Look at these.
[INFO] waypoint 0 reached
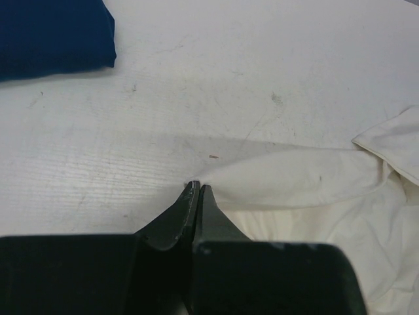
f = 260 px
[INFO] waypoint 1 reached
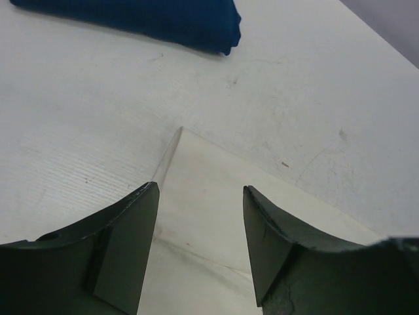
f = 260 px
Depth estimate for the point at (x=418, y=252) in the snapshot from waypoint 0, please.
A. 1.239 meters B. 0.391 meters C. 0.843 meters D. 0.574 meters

B.

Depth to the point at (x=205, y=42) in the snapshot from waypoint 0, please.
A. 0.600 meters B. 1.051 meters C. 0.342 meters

C.

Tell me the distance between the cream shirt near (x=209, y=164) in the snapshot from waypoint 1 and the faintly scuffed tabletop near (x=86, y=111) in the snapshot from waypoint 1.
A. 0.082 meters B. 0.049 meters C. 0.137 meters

C.

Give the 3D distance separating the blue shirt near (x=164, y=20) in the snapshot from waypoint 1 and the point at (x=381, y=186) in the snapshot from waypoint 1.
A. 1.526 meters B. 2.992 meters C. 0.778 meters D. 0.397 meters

D.

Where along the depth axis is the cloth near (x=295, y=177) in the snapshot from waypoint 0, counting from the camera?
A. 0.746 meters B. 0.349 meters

B.

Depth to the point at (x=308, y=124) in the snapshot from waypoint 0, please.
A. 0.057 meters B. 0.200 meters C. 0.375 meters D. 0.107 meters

C.

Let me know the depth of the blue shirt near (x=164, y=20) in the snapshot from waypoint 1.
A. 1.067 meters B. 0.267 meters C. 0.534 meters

B.

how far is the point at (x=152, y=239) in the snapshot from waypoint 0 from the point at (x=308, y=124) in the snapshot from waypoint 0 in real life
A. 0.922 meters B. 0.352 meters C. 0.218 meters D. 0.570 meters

B.

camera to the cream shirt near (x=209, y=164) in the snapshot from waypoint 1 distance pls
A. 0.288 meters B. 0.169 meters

A.

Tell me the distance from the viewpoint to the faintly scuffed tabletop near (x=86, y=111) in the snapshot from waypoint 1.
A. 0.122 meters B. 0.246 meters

B.

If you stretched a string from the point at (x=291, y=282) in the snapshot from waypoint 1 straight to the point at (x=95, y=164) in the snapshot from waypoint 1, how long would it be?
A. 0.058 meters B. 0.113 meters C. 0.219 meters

C.

